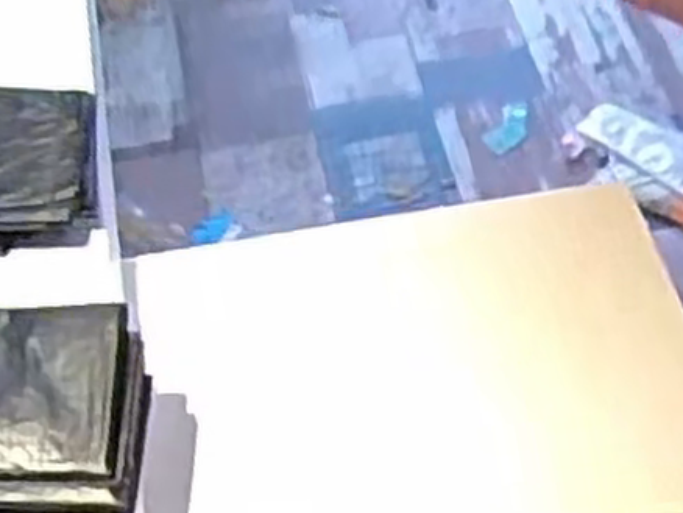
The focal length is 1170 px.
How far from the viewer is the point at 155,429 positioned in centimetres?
56.8

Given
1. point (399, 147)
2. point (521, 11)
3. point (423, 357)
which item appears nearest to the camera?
point (423, 357)

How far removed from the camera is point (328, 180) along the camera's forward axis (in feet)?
5.063

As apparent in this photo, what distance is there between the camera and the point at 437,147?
1617mm

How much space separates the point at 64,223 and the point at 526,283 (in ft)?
0.956

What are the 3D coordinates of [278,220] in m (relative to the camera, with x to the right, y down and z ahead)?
(-0.081, -0.046, 1.497)

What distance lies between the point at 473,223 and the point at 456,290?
4.9 centimetres

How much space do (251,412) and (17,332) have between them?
0.793 ft

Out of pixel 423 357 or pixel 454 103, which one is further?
pixel 454 103

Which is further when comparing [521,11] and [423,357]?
[521,11]

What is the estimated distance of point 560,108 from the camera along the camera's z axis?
1705 millimetres

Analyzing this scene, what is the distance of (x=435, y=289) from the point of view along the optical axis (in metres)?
0.714

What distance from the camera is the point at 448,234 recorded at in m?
0.690

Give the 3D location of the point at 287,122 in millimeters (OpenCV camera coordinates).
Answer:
(-73, -182, 1601)

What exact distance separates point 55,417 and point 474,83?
4.332 ft

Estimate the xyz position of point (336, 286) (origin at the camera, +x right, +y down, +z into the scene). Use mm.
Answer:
(-3, 18, 696)

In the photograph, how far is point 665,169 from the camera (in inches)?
63.65

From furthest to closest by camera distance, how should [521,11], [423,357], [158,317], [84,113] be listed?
[521,11] → [423,357] → [158,317] → [84,113]

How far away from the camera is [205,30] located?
1.670m

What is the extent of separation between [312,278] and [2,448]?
0.253 meters

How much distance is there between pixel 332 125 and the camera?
1605mm

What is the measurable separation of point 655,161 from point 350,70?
0.447 m

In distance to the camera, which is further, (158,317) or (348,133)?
(348,133)
